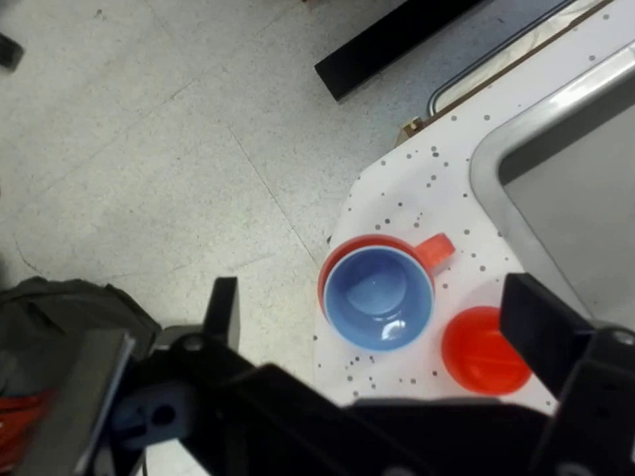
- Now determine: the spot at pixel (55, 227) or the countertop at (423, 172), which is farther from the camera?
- The spot at pixel (55, 227)
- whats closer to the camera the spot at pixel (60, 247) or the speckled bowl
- No speckled bowl in this image
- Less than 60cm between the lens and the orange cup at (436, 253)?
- Yes
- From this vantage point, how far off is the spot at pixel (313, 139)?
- 83cm
